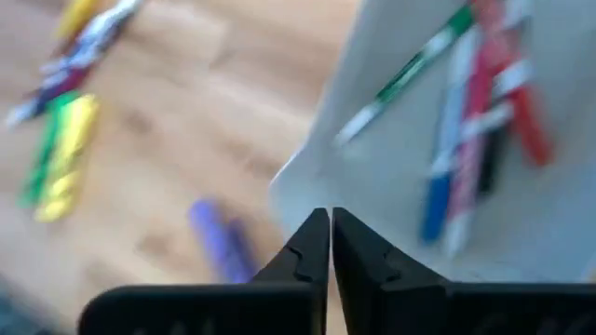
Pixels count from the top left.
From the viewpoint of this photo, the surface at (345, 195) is 22.6 centimeters away.
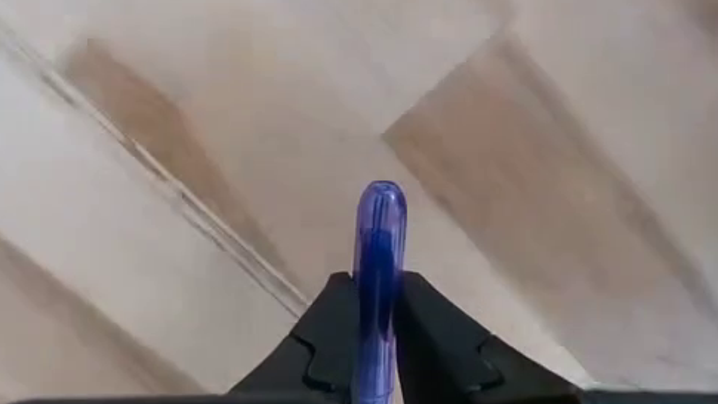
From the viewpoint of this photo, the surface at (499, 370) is 6.3 centimeters away.
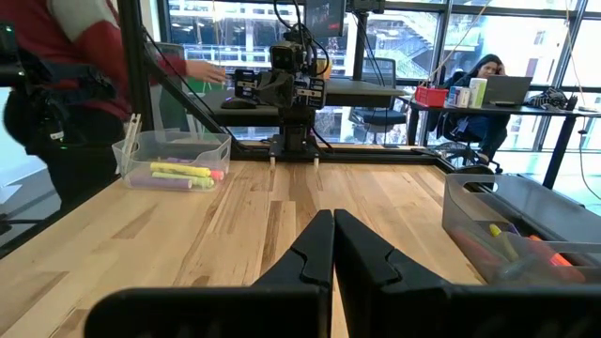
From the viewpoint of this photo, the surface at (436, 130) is 316.4 centimeters away.
